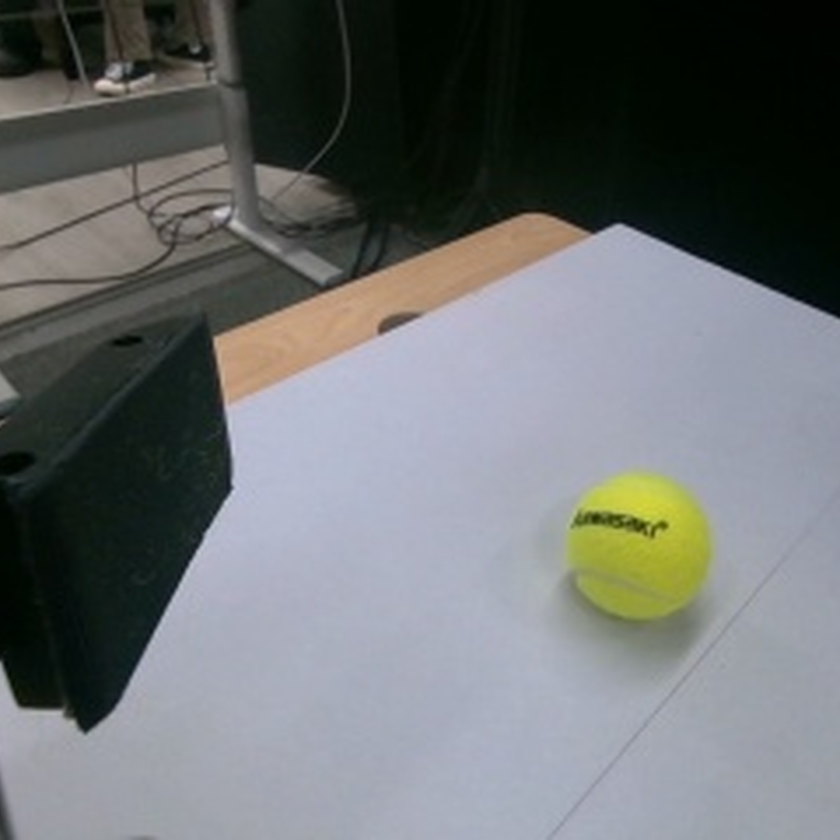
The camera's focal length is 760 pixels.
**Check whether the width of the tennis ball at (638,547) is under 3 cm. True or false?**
False

